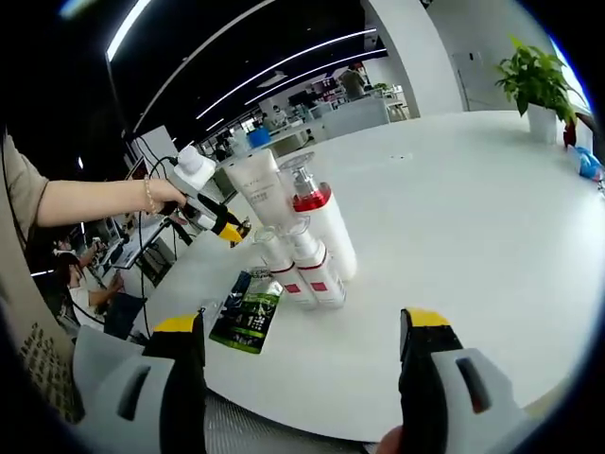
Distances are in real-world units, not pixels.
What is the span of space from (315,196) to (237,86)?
16.126ft

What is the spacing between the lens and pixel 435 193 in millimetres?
306

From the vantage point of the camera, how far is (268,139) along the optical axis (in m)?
2.765

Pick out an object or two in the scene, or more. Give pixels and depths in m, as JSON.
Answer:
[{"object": "tall white tube", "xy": [260, 186], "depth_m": 0.214}, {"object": "red collar", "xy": [313, 200], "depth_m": 0.194}]

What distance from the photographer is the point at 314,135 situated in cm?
224.3

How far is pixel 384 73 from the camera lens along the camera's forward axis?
354.7cm

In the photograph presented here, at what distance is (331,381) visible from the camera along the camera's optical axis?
149 mm

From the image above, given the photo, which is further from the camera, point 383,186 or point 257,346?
point 383,186

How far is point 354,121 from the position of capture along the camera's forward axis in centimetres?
107.2

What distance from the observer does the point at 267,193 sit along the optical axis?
216 mm

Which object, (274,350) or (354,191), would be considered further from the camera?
(354,191)

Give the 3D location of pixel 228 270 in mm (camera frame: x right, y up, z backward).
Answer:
(-153, -95, -393)

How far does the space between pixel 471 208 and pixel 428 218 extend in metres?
0.083

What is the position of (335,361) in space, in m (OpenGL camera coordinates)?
(0.035, -0.138, -0.167)

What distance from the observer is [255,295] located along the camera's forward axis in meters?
0.293

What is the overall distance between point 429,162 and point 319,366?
19.23 inches

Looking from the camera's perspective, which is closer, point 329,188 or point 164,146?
point 329,188

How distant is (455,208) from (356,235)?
0.178 meters
